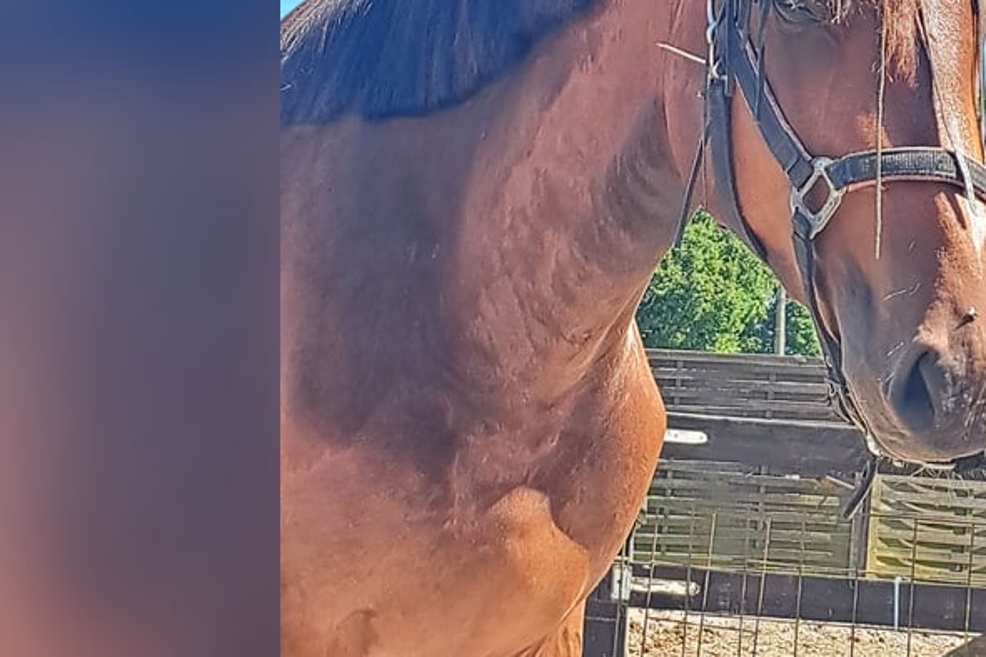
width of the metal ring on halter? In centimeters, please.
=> about 5 cm
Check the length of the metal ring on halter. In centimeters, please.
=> about 8 cm
